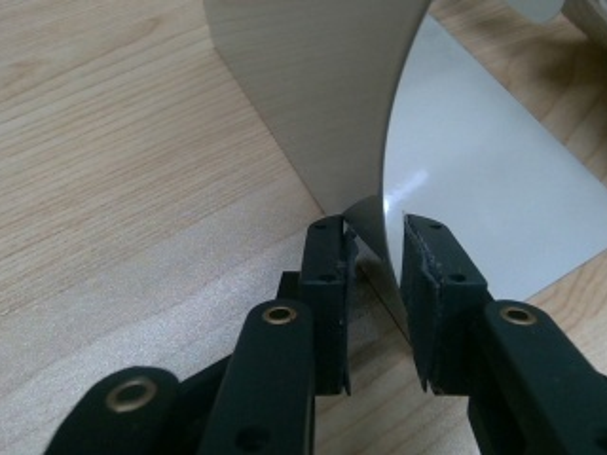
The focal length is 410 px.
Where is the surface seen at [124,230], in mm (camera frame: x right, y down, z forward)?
(-51, 1, 122)

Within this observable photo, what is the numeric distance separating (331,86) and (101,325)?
0.082 metres

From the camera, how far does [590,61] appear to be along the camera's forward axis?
15.5 cm

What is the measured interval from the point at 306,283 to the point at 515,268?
0.057 metres

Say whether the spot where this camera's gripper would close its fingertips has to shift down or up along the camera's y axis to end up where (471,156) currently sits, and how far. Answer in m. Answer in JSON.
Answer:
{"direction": "up", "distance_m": 0.028}

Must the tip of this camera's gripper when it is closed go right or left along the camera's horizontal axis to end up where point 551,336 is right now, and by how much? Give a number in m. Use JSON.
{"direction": "right", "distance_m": 0.019}

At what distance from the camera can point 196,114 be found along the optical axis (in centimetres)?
14.4

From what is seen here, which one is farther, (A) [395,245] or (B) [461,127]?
(B) [461,127]

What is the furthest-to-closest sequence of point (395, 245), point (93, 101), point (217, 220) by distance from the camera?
point (93, 101) → point (217, 220) → point (395, 245)

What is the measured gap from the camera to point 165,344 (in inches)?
4.16

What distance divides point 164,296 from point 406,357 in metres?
0.066

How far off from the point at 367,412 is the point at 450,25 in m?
0.152

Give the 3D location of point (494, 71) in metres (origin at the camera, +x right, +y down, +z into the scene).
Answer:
(0.073, -0.060, 0.152)

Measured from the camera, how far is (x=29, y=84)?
15.1cm

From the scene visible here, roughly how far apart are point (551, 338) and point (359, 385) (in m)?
0.052

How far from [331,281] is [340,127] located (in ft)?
0.104

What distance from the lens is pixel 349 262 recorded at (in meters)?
0.087

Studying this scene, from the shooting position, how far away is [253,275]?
115 millimetres

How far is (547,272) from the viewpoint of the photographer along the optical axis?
0.333 ft

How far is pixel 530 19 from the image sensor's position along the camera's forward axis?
0.166 meters

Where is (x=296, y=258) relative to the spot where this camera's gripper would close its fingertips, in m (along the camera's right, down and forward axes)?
(-0.020, 0.002, 0.006)

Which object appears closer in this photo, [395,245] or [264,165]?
[395,245]

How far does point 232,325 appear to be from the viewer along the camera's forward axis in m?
0.108

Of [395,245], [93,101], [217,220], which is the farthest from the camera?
[93,101]

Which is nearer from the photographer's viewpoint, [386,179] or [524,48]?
[386,179]

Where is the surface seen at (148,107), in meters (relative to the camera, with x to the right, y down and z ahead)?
(-0.053, -0.042, 0.146)

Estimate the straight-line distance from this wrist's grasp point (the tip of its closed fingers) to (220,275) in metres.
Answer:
0.042
